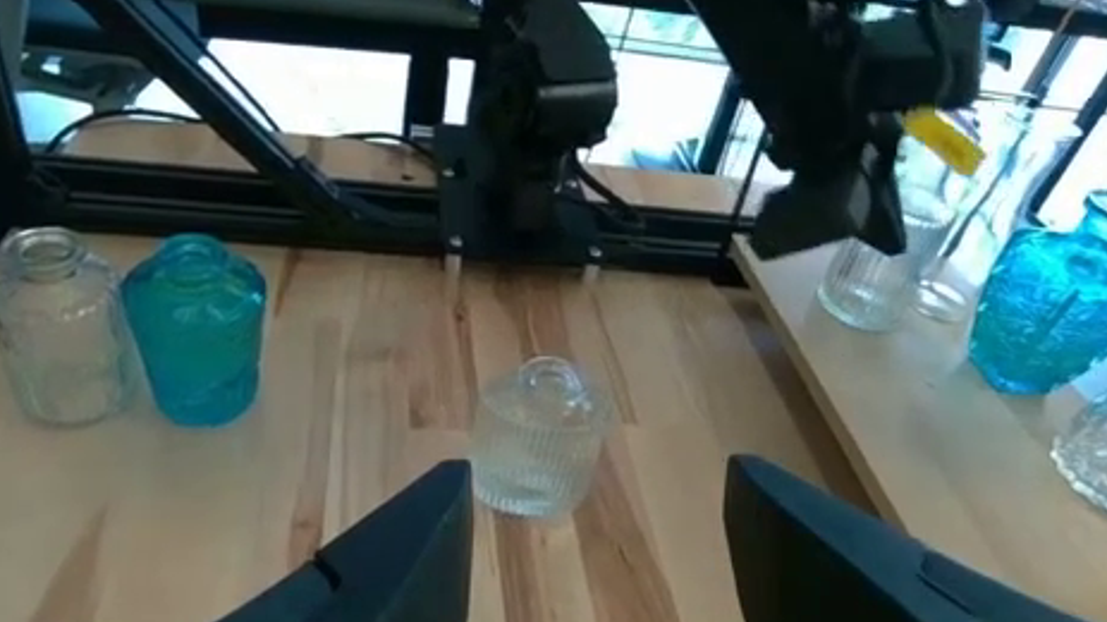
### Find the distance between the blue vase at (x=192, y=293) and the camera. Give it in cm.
around 38cm

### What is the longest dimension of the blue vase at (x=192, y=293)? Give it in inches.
around 4in

